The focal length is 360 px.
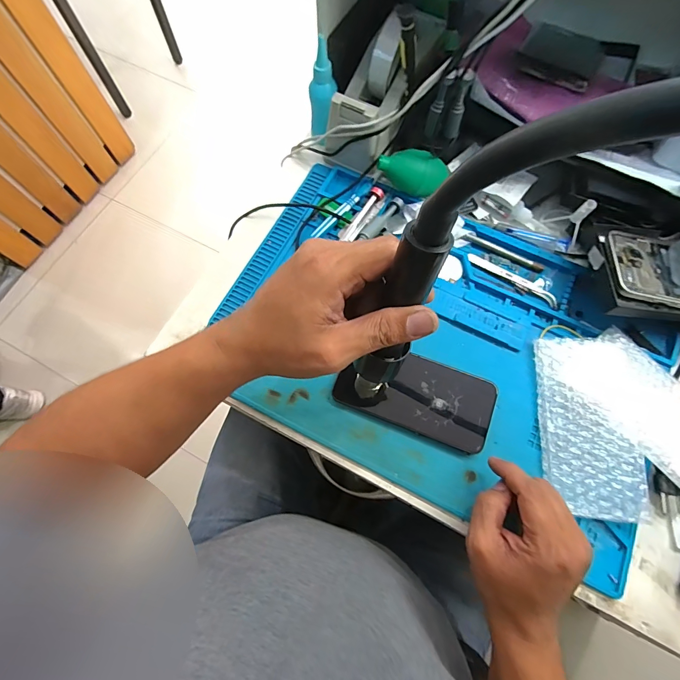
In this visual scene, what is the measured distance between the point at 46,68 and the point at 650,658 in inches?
89.57

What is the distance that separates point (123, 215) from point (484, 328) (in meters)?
1.46

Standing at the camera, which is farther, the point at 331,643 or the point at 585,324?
the point at 585,324

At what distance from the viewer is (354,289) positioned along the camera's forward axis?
0.749 feet

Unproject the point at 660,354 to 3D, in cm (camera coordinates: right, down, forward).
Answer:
(35.8, 1.6, 40.7)

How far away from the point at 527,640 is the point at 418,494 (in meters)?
0.13

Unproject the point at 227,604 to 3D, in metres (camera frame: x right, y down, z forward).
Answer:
(-0.077, 0.181, 0.250)

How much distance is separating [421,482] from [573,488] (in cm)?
14.4

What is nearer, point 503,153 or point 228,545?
point 503,153

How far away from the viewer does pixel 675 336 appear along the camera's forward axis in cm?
41.3

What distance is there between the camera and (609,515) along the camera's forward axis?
34.1cm

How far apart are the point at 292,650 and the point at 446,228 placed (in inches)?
10.64

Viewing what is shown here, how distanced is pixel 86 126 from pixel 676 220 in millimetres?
1573

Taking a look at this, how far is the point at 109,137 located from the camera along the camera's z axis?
131.2 centimetres

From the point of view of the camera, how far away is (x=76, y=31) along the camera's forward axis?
113.6cm

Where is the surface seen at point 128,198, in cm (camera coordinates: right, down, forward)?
(-82.1, -54.9, 141.2)

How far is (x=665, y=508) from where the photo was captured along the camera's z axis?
0.35 meters

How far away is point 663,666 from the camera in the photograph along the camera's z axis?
3.001ft

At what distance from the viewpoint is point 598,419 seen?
36.3cm

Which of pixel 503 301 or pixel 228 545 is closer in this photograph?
pixel 228 545

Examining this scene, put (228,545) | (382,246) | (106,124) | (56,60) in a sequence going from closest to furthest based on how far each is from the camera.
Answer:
(382,246) → (228,545) → (56,60) → (106,124)

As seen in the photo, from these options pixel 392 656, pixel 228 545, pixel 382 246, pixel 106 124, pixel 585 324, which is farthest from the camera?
pixel 106 124

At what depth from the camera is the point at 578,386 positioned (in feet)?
1.23
